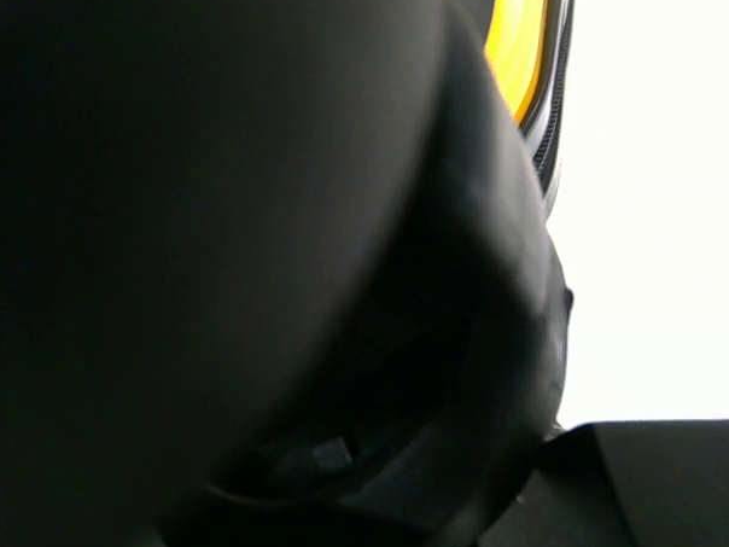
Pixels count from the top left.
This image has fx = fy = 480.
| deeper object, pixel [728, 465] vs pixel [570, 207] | pixel [570, 207] |
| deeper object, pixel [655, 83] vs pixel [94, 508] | pixel [655, 83] |
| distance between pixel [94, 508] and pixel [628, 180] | 27.2 cm |
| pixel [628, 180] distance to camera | 24.8 cm |
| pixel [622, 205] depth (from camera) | 24.4 cm |
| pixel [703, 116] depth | 24.9 cm |
